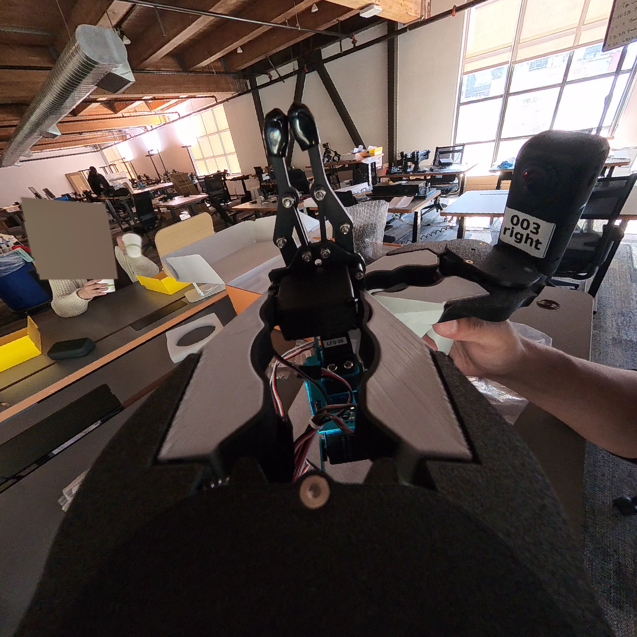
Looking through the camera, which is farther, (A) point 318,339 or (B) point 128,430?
(A) point 318,339

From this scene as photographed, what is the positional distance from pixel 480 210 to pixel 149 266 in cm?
237.7

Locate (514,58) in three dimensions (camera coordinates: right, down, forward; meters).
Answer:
(2.952, -3.910, 4.020)

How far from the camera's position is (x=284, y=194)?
13.5cm

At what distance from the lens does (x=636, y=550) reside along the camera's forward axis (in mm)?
957

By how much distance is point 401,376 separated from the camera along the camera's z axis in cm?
8.3

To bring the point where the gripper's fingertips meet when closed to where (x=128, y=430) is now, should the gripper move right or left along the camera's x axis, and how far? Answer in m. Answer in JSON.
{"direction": "left", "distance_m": 0.047}

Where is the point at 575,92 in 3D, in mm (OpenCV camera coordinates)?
(3739, -3289, 3893)

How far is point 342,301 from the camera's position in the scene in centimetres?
12.9

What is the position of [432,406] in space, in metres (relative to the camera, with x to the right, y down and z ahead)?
(0.031, 0.024, 0.073)

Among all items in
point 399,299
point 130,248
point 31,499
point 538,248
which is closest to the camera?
point 399,299

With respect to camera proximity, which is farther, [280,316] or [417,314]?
[417,314]

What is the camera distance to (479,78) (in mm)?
4334

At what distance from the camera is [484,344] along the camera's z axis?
225 millimetres

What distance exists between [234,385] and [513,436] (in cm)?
7.4

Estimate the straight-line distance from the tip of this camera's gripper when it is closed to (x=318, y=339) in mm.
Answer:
32

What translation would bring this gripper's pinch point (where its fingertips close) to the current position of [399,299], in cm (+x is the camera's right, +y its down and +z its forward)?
(5.1, 0.3, 1.4)

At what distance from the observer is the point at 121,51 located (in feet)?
10.306

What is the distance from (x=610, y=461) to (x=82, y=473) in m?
1.883

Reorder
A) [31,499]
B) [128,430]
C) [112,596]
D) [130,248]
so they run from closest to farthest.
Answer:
[112,596] < [128,430] < [31,499] < [130,248]

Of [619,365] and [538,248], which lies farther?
[619,365]

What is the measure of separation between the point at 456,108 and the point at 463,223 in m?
3.757

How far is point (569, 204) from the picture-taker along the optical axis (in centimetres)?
16.8

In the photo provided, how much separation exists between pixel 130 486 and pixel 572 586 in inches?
3.23

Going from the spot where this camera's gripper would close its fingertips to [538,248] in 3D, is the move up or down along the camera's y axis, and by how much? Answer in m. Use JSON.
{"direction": "up", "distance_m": 0.037}

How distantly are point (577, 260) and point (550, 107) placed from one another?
160.25 inches

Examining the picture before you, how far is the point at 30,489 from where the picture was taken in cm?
36.6
